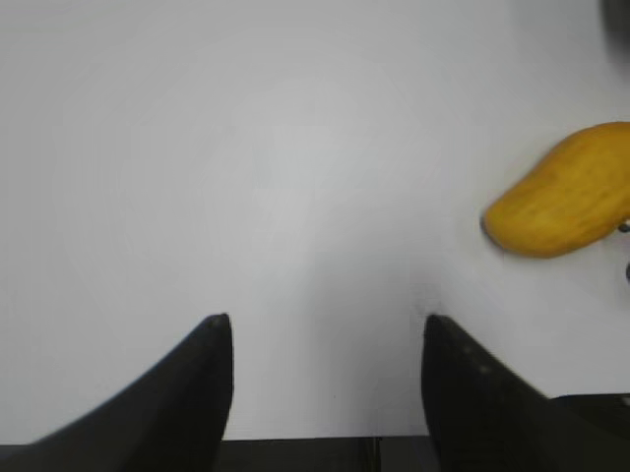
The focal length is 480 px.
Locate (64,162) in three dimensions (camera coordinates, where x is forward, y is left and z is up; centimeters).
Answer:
(37.4, 19.2, 4.4)

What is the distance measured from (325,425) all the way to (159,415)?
0.305 meters

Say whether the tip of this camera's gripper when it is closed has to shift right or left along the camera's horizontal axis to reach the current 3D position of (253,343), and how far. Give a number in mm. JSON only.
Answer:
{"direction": "left", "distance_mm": 49}

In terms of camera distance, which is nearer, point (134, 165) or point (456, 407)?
point (456, 407)

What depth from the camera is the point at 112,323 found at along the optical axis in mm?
360

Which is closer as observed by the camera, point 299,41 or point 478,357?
point 478,357

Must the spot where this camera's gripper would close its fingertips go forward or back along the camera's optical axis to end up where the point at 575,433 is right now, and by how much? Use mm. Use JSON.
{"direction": "back", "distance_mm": 49}

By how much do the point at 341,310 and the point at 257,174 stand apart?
12.3 centimetres

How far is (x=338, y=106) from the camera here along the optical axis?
0.384m

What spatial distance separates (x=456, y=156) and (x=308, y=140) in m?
0.117

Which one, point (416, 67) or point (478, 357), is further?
point (416, 67)

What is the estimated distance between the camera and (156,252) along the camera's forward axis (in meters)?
0.367

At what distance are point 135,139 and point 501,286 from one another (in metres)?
0.303

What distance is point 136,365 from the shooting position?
357 mm

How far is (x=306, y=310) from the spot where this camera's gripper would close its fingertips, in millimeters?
247

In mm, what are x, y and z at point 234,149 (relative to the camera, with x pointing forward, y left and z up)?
(378, 63, 55)

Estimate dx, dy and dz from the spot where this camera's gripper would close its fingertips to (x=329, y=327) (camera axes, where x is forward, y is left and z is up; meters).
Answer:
(0.244, -0.008, -0.046)

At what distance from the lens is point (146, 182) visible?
14.71 inches

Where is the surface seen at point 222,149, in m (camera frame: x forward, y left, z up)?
(0.378, 0.072, 0.055)

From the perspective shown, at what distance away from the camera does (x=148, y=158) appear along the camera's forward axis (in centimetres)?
37.6

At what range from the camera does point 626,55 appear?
39.2 cm

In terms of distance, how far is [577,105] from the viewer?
1.267 feet

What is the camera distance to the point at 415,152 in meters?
0.381

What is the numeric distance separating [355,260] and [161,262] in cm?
14.7

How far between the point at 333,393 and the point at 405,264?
0.362ft
